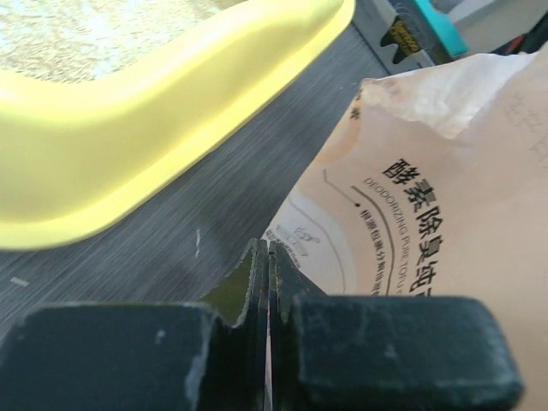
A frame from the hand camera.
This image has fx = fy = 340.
Q1. Is the spot at (107, 213) nearer the camera than the spot at (114, 136) is? (yes/no)
A1. No

Q2. Is the spot at (256, 211) nearer the camera than the spot at (336, 158) is? (yes/no)
A2. No

Q3. Is the spot at (413, 176) nearer the camera than the spot at (272, 173) is? (yes/no)
A3. Yes

Q4. How much is the distance from the spot at (256, 211) to the spot at (413, 176) (centimetres)? No need to be exact. Just the number.
A4. 18

Q5. need distance the spot at (120, 86) to the spot at (336, 158)
Use centimetres. No need to be exact. Just the number.
A5. 9

Q6. distance from camera to the spot at (120, 86) (centimetres)? No need to be exact. Just the number.
A6. 13

Q7. Can you estimate how far the spot at (107, 213) is from the spot at (114, 136) (centimetres)? No need to be exact. Just the number.
A7. 5

